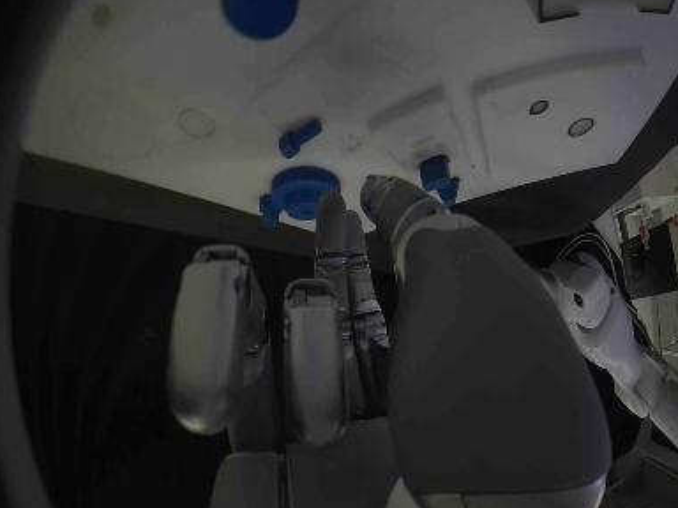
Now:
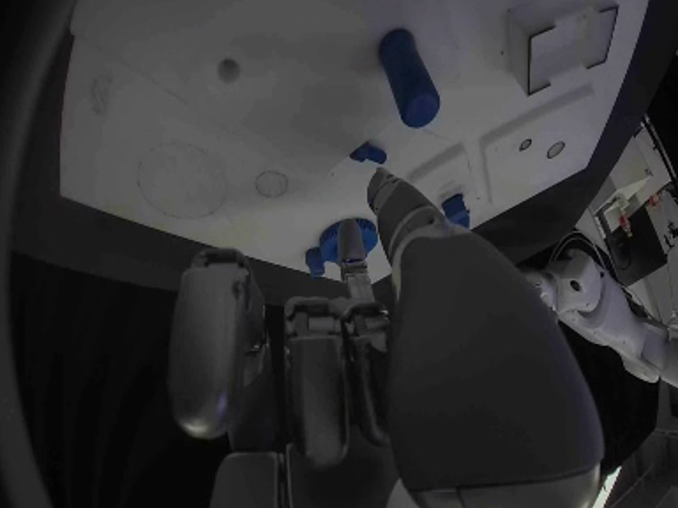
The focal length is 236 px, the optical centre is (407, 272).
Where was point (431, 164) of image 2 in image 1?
[397, 110]
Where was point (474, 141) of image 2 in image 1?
[461, 87]
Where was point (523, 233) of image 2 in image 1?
[531, 217]
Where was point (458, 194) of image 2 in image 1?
[440, 156]
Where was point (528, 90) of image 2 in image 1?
[541, 14]
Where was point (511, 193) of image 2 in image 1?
[516, 168]
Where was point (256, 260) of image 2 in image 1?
[207, 201]
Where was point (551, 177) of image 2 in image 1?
[571, 162]
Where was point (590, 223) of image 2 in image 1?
[609, 223]
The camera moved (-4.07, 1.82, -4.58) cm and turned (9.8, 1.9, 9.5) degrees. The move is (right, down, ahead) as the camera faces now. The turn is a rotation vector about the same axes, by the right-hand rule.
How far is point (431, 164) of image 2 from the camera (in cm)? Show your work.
Same point in image 1: (397, 110)
Lens distortion: too large to triangulate
Depth ≈ 18.4 cm
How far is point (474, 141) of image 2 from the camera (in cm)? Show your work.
Same point in image 1: (461, 87)
Lens distortion: too large to triangulate
Depth ≈ 18.0 cm
